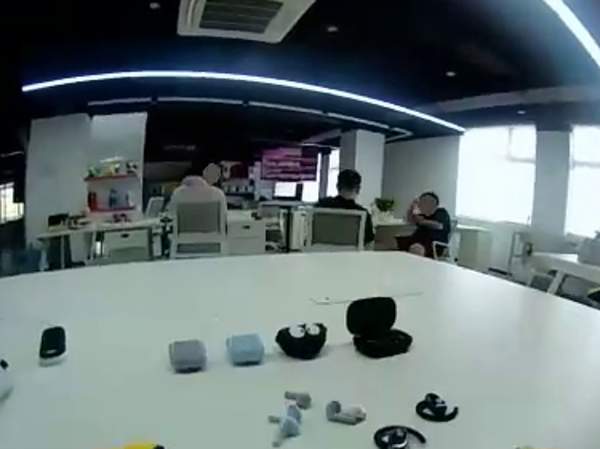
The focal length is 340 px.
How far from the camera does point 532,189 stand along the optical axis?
13.731 feet

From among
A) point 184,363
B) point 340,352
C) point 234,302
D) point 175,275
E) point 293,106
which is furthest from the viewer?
point 293,106

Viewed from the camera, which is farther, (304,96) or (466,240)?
(304,96)

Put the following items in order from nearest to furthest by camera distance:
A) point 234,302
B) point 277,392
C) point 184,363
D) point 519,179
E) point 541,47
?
point 277,392 → point 184,363 → point 234,302 → point 541,47 → point 519,179

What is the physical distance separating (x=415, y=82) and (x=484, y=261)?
113.00 inches

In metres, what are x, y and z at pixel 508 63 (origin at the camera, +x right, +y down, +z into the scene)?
(2.185, -1.940, 2.942)

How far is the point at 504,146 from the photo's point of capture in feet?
15.345

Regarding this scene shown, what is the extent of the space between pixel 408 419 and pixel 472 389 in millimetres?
113

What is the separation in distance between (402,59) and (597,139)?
9.393ft

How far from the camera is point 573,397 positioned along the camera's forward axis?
28.5cm

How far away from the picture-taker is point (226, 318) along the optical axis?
1.904 feet

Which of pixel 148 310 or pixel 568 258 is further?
pixel 568 258

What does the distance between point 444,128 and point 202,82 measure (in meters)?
4.173

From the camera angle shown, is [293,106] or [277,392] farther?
[293,106]

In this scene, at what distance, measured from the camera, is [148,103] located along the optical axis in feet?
15.433

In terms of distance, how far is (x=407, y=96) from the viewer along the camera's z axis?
4.501 m

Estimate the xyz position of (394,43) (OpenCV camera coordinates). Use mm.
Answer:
(906, -1948, 3101)

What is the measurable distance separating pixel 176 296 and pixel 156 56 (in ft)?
11.421

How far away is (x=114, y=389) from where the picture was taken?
32.5 centimetres

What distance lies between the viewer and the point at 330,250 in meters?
2.495

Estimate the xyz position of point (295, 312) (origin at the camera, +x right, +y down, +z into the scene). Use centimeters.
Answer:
(-1.0, 16.6, 62.5)

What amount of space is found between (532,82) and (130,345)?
454.7 cm

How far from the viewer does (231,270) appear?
959 mm
